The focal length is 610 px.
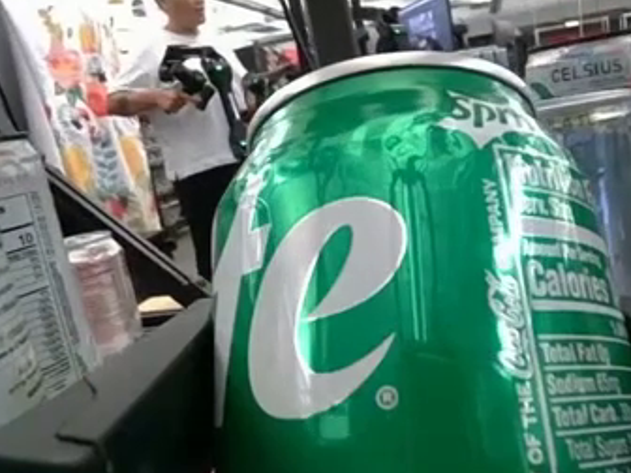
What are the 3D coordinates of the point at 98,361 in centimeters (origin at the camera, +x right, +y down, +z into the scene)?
(-8.5, 4.9, 24.8)

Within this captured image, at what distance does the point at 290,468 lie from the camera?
7.3 centimetres

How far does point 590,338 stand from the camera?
3.05 inches

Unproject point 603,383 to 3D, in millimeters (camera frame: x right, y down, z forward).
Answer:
(37, 19, 75)

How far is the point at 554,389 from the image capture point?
73 mm

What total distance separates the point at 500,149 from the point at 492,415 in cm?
3.8

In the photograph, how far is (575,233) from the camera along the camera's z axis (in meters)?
0.085

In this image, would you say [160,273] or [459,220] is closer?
[459,220]

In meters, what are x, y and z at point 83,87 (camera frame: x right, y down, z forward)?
(-1.209, -0.785, 3.285)

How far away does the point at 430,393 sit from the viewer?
0.235 feet

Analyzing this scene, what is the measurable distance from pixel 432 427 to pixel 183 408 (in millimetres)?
31

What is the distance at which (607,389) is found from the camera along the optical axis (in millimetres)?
75

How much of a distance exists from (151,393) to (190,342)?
0.049 feet

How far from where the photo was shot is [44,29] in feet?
10.480

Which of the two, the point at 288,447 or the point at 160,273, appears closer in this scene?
the point at 288,447

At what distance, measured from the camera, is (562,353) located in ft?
0.246

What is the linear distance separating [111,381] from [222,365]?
0.016 meters

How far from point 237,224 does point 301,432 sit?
1.38 inches

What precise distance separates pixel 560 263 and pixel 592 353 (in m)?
0.013

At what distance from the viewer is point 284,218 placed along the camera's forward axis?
0.284 feet
